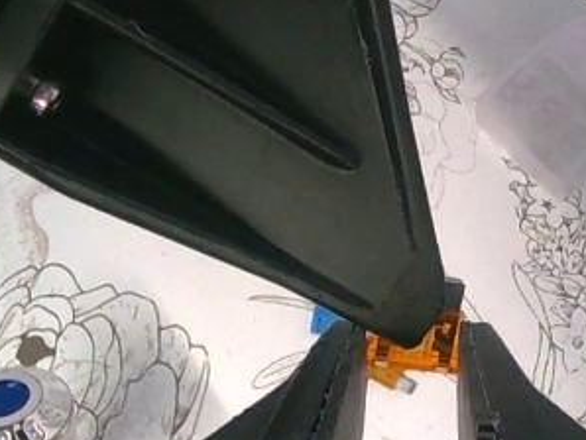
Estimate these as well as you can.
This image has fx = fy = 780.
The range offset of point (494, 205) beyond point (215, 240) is 7 inches.
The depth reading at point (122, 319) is 13 inches.
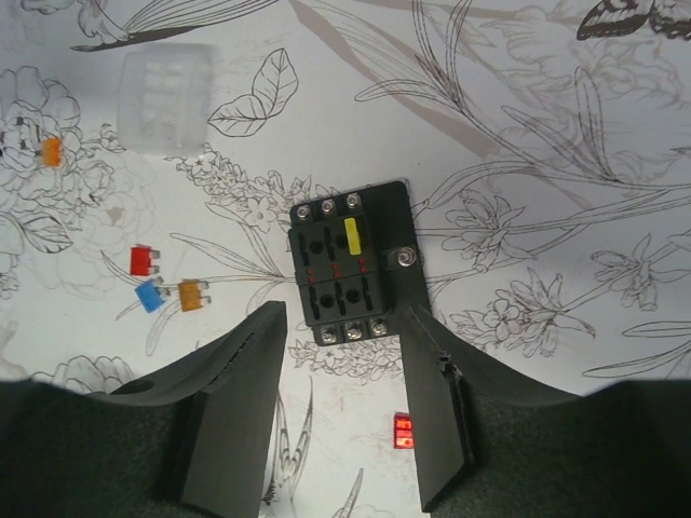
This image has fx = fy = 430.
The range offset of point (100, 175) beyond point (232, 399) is 8 inches.
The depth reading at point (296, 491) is 10 inches.
